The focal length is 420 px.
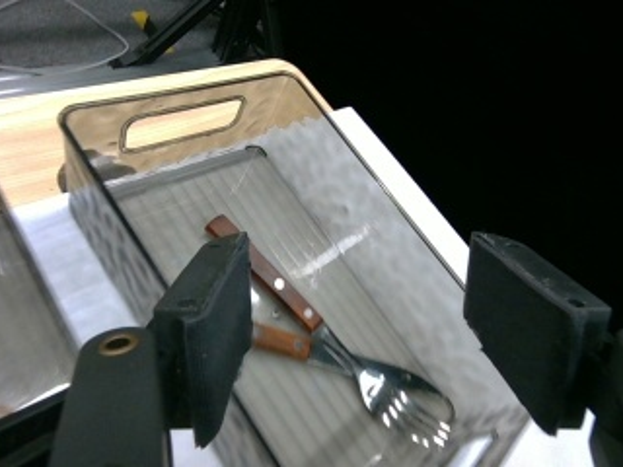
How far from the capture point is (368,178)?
0.915 feet

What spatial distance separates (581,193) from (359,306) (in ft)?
2.173

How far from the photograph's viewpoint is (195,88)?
0.249 meters

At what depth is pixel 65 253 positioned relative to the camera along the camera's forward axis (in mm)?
244

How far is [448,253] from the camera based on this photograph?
37.8 cm

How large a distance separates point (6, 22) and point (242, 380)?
1.385 m

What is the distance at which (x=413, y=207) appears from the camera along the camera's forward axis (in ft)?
1.291

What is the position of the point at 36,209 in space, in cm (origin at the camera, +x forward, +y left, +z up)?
(25.0, 16.1, 1.4)

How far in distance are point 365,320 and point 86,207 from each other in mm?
190

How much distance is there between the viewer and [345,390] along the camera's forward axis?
26.9 cm

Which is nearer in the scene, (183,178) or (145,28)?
(183,178)

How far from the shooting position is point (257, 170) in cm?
33.1

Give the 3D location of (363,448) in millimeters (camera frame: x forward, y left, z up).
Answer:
(255, -32, -131)

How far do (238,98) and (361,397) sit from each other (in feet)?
0.691

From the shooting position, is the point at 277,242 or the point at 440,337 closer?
the point at 440,337

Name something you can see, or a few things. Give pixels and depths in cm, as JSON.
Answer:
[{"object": "wooden-handled fork", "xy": [370, 374], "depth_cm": 28.0}]

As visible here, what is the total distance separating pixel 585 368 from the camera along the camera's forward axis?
0.228ft
